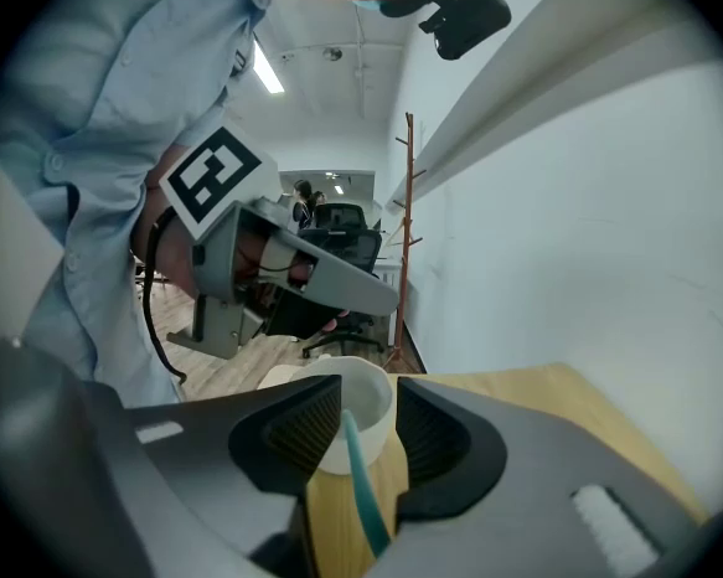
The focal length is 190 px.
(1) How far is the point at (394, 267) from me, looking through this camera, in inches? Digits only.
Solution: 52.2
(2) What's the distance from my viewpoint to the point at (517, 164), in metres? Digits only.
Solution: 0.387
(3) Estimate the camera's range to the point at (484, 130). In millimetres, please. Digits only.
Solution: 503
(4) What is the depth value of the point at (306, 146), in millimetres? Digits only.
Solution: 2834
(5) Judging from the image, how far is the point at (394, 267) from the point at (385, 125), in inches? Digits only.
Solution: 115.7
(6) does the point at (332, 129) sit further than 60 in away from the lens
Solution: yep
